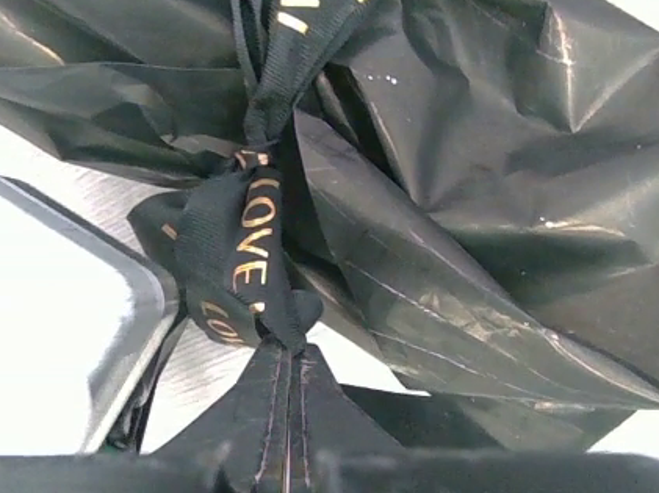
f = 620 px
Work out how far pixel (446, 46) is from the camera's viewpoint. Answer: I'd say 18.8 cm.
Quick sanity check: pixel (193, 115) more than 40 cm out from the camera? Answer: No.
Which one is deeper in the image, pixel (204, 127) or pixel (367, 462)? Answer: That would be pixel (204, 127).
